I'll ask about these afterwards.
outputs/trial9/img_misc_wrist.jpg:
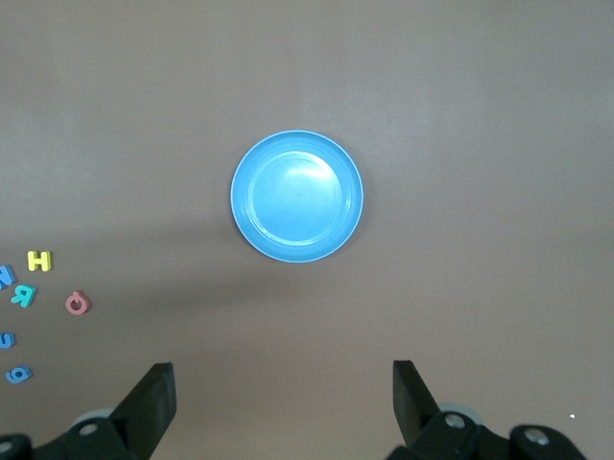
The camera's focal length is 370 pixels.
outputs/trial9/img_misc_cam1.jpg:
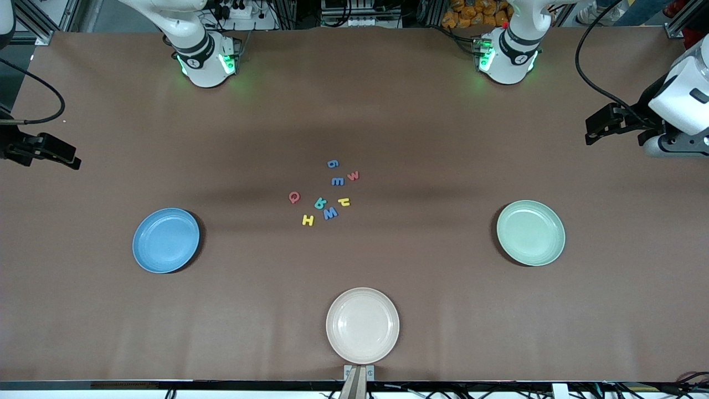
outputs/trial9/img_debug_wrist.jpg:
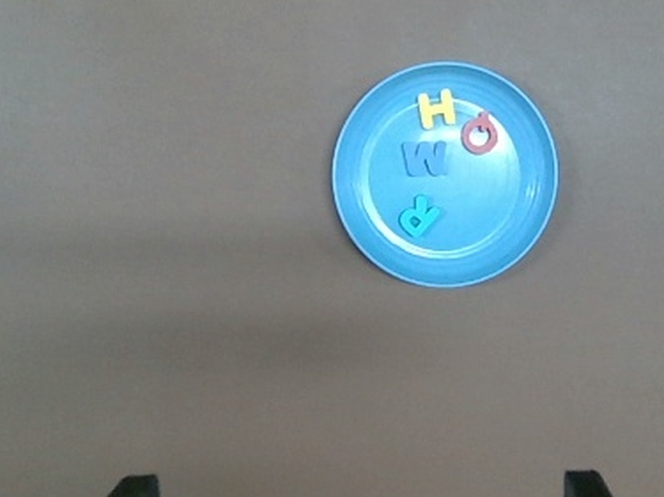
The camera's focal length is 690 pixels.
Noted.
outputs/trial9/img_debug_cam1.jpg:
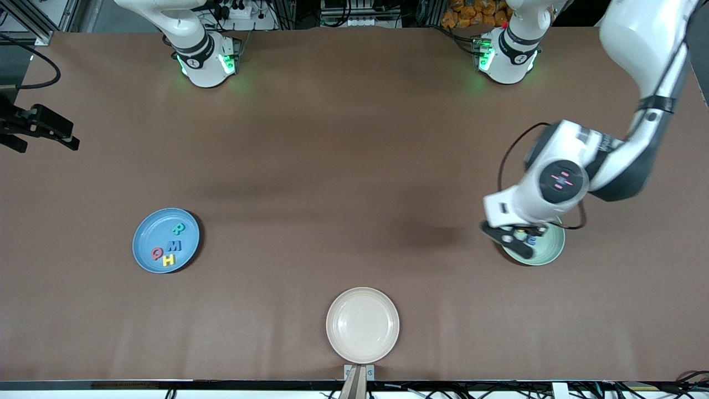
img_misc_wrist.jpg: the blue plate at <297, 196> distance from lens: 572 millimeters.
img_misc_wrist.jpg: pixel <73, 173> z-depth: 566 millimeters.
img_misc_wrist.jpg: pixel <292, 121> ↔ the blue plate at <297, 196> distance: 114 millimeters.
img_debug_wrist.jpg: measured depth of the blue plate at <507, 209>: 606 millimeters.
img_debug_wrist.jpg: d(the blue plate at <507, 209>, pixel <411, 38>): 176 millimeters.
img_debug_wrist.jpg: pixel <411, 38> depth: 603 millimeters.
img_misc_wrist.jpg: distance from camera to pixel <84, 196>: 571 millimeters.
